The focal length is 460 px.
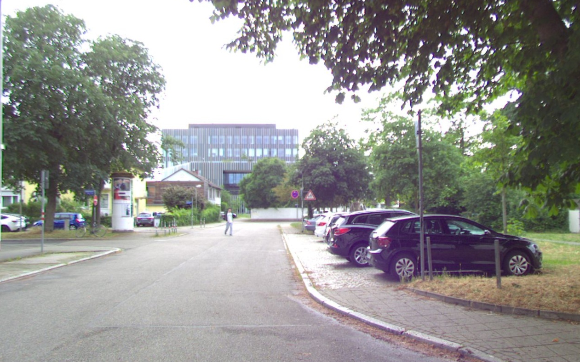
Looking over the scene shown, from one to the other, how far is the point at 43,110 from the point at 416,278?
23255mm

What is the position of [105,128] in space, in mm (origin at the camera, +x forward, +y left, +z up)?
(31539, 12405, 3438)

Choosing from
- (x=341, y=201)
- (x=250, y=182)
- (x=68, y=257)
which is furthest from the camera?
(x=250, y=182)

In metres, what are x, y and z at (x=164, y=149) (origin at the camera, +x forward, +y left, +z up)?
(36.62, 9.80, 2.37)

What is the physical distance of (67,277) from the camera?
11.2 meters

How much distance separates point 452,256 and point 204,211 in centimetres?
5724

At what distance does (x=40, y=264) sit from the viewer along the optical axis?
13.8 metres

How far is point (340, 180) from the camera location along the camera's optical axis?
3374 centimetres

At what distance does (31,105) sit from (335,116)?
2060cm

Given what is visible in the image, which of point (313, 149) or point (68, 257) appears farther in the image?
point (313, 149)

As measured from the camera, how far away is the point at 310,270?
1301 cm

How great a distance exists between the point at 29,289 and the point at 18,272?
3.46m

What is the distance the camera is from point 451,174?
24.7m

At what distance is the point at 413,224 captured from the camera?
10312 millimetres

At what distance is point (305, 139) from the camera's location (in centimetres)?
3524

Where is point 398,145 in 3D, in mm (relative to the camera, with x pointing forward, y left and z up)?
(25459, -6054, 1914)

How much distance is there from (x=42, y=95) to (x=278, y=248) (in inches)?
747

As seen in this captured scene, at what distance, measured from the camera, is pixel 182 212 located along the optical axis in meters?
51.2

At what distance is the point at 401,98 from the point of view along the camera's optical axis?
11300 millimetres

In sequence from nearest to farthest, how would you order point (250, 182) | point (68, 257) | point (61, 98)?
point (68, 257)
point (61, 98)
point (250, 182)

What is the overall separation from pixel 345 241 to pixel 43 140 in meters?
20.1

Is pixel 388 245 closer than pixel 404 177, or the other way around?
pixel 388 245

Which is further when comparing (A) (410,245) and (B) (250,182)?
(B) (250,182)
